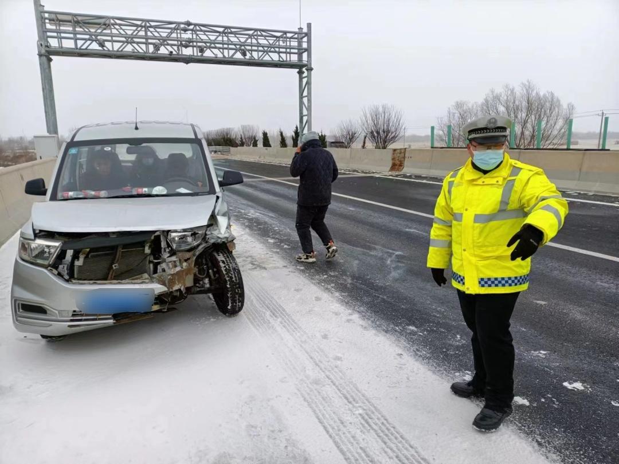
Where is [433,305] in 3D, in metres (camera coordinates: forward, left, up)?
(4.59, -1.29, -0.76)

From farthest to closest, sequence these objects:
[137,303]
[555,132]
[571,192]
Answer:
[555,132]
[571,192]
[137,303]

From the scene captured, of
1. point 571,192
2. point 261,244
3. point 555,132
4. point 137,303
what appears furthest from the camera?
point 555,132

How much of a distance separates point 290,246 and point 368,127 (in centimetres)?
4407

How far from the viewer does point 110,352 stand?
144 inches

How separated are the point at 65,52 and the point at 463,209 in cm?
2708

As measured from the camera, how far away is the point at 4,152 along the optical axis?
22969 mm

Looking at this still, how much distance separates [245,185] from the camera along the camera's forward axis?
16094 mm

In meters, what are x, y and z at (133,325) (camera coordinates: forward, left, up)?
(4.18, 1.67, -0.88)

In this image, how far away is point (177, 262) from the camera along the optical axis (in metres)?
3.63

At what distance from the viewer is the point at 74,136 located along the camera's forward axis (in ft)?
16.6

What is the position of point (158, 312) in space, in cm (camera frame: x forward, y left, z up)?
(369, 126, -67)

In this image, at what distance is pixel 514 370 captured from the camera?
329cm

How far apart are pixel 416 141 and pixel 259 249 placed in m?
41.9

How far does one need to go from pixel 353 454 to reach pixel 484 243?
1.41 metres

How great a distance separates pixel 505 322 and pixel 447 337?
1291mm

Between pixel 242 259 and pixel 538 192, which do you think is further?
pixel 242 259

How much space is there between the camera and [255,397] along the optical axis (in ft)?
9.78

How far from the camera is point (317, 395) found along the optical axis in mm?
3000

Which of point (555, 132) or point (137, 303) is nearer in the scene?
point (137, 303)

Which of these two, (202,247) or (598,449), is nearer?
(598,449)

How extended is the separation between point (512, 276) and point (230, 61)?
26662 mm

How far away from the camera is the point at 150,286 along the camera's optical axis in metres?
3.47
